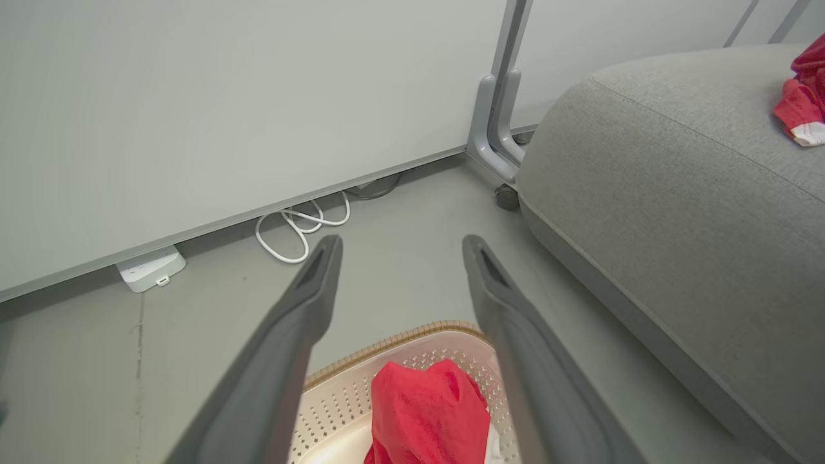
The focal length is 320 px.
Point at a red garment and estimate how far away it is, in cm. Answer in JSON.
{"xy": [428, 412], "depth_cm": 28.9}
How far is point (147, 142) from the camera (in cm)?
42.3
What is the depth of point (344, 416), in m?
0.391
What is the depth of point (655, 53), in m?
0.936
